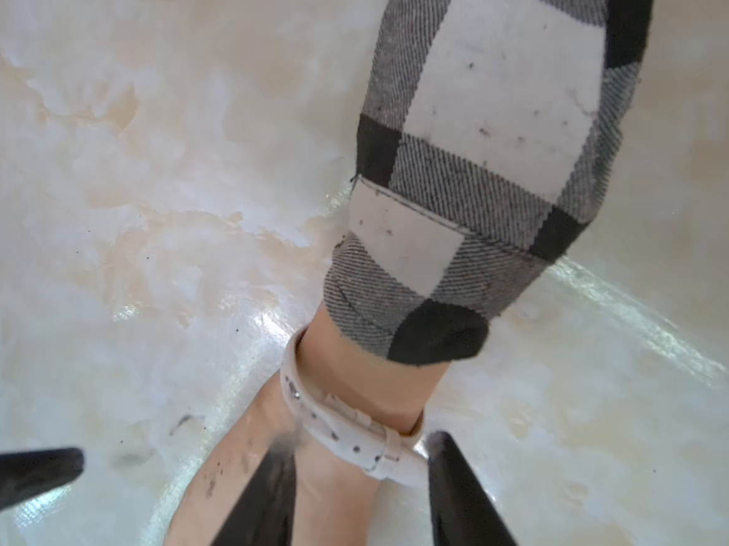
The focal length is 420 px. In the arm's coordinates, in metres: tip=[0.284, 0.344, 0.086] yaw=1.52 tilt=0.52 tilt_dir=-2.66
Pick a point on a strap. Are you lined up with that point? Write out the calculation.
Strap: at (373, 453)
Going straight down, the gripper lands at: (378, 418)
Error right in the picture ~ -0.002 m
Error up in the picture ~ -0.009 m
Picture right, in the arm's axes = (cos(yaw), sin(yaw)) = (cos(1.52), sin(1.52)) = (0.051, 0.999)
Picture up, in the arm's axes = (-sin(yaw), cos(yaw)) = (-0.999, 0.051)
Move = error right * picture right + error up * picture up = -0.002 * (0.051, 0.999) + (-0.009) * (-0.999, 0.051) = (0.009, -0.002) m
Target = tip + move = (0.284, 0.344) + (0.009, -0.002) = (0.293, 0.342) m
Length of the move = sqrt(0.009**2 + (-0.002)**2) = 0.009 m
Lined up (within 0.02 m)? 0.009 < 0.02, so yes
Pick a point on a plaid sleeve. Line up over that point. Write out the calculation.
Plaid sleeve: at (513, 30)
Going straight down, the gripper lands at: (378, 418)
Error right in the picture ~ 0.033 m
Error up in the picture ~ 0.088 m
Picture right, in the arm's axes = (cos(yaw), sin(yaw)) = (cos(1.52), sin(1.52)) = (0.051, 0.999)
Picture up, in the arm's axes = (-sin(yaw), cos(yaw)) = (-0.999, 0.051)
Move = error right * picture right + error up * picture up = 0.033 * (0.051, 0.999) + 0.088 * (-0.999, 0.051) = (-0.086, 0.037) m
Target = tip + move = (0.284, 0.344) + (-0.086, 0.037) = (0.198, 0.381) m
Length of the move = sqrt((-0.086)**2 + 0.037**2) = 0.094 m
Lined up before moving (within 0.02 m)? 0.094 >= 0.02, so no
